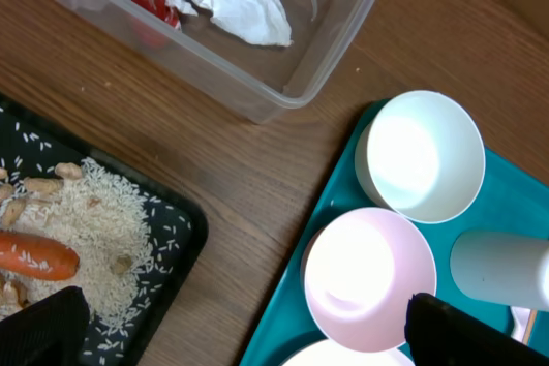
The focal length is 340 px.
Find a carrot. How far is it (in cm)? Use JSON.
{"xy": [4, 248], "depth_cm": 25.0}
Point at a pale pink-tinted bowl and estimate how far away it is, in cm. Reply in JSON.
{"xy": [369, 264], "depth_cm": 32.4}
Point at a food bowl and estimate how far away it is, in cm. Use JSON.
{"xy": [420, 156], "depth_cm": 34.6}
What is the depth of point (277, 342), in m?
0.31
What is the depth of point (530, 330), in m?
0.36
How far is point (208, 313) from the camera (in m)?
0.30
